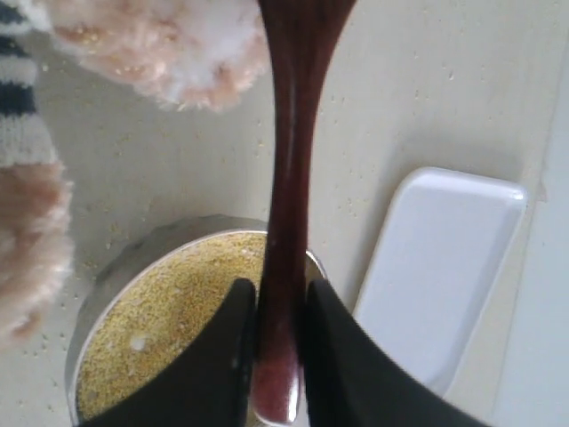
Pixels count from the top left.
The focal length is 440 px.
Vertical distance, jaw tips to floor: 14.2 cm
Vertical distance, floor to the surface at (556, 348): 5.4 cm
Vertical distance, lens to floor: 22.5 cm
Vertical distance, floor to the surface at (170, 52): 9.2 cm
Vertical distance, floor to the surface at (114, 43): 8.9 cm
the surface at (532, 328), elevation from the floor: 2.4 cm
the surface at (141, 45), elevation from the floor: 9.0 cm
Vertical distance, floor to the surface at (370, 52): 0.0 cm
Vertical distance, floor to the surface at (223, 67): 10.3 cm
